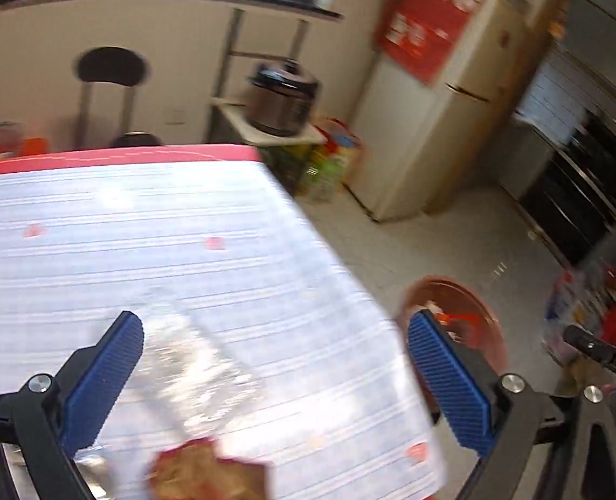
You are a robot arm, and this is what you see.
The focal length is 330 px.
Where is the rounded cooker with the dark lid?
It is on a small stand next to the fridge.
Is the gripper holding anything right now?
No, nothing
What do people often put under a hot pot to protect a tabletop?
A trivet
How far from the camera would you say the point at (45, 106) is? Give it in centimetres. Answer in JSON.
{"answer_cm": 90}
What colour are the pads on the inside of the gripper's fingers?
Blue
